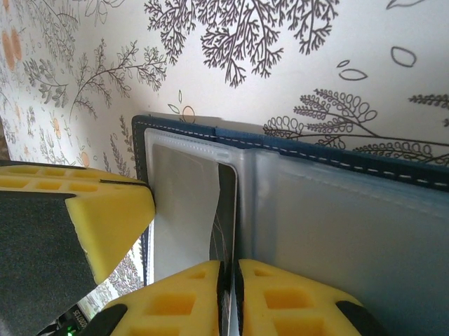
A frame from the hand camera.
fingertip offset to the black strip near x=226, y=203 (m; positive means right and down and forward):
0.00, -0.02, 0.01
